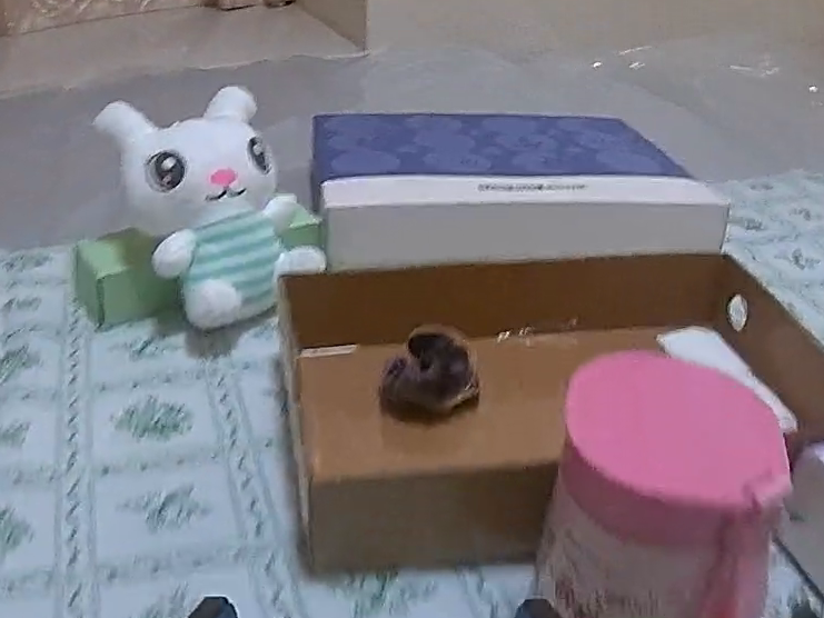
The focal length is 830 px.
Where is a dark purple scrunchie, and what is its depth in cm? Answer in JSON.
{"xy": [429, 375], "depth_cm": 50.3}
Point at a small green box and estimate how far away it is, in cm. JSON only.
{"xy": [116, 278], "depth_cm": 58.7}
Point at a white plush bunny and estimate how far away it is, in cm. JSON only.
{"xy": [205, 217], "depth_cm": 56.3}
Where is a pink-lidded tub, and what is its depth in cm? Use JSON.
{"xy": [666, 511], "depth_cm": 27.9}
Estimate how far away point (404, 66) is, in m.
1.266
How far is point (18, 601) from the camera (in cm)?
38.3
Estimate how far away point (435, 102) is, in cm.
107.9
